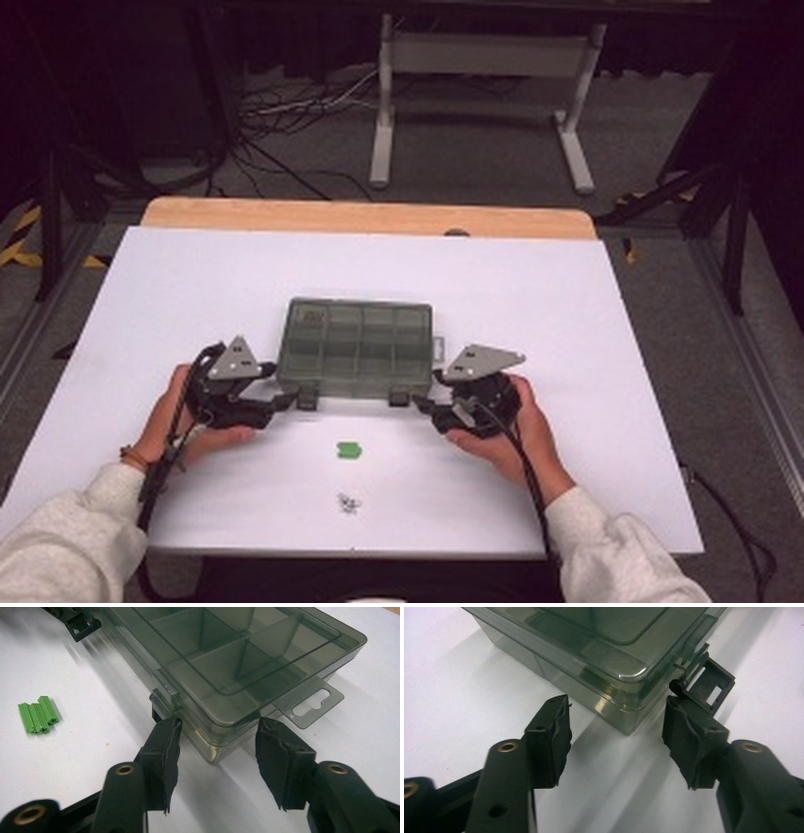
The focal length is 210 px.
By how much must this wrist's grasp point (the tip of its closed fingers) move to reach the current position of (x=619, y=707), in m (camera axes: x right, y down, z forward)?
(-0.003, -0.007, -0.027)

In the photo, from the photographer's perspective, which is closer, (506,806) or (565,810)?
(506,806)

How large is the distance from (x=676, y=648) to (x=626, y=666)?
24 mm

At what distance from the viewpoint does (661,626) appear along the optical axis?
0.264 ft

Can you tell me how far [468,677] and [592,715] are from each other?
9.4 cm

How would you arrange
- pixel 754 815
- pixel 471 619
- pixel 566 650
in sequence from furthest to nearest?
pixel 471 619, pixel 566 650, pixel 754 815

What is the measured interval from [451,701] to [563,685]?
3.09 inches

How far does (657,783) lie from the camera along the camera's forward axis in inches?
3.94

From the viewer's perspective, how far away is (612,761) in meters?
0.107

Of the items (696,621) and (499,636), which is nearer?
(696,621)

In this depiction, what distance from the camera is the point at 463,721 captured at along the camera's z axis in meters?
0.125

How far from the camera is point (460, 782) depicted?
62mm

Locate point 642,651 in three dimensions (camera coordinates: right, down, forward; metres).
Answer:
(0.014, -0.025, 0.075)

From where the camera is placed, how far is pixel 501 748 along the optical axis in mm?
68

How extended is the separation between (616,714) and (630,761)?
0.085ft

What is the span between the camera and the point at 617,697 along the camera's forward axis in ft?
0.263

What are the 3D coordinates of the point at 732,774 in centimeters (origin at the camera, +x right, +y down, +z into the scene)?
(3.8, 1.6, 6.0)

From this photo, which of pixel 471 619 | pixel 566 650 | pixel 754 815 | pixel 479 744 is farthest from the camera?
pixel 471 619

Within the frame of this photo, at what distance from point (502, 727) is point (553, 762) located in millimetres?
65

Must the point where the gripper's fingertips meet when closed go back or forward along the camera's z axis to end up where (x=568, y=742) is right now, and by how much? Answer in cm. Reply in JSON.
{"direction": "back", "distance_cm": 2.0}

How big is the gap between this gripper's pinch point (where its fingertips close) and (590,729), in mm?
18

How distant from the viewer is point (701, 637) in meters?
0.088

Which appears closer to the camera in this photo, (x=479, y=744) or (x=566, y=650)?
(x=566, y=650)

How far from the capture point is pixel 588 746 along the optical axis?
112 millimetres

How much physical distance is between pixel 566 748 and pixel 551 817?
0.036 meters

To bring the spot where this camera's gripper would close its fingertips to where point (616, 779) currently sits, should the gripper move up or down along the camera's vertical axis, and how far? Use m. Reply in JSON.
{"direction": "down", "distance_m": 0.028}

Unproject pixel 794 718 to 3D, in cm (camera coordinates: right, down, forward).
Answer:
(10.3, -0.1, 11.0)
